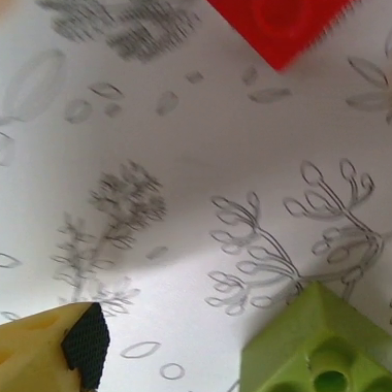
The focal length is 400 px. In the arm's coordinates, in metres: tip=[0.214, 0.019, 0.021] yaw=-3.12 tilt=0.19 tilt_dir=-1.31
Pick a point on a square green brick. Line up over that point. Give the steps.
Square green brick: pixel (326, 367)
Where the gripper would land: (258, 286)
Offset right in the image ≈ 0.016 m
Offset up in the image ≈ -0.008 m
Image right, in the arm's axes = (cos(yaw), sin(yaw)) = (cos(-3.12), sin(-3.12)) = (-1.000, -0.022)
Image up, in the arm's axes = (-sin(yaw), cos(yaw)) = (0.022, -1.000)
Move = offset right · image right + offset up · image up = 0.016 · (-1.000, -0.022) + (-0.008) · (0.022, -1.000) = (-0.016, 0.008) m
Goal = tip + move = (0.214, 0.019) + (-0.016, 0.008) = (0.198, 0.027) m
Length of the move = √((-0.016)² + 0.008²) = 0.018 m
Lined up to begin with (within 0.02 m)? 0.018 < 0.02, so yes
